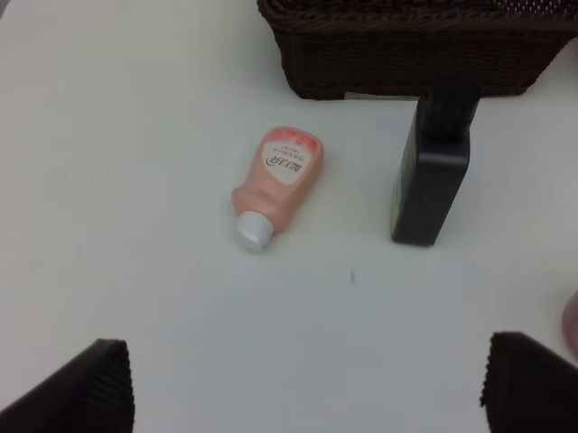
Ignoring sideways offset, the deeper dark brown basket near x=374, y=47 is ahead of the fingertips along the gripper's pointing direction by 0.387 metres.
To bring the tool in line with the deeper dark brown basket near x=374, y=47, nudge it right.
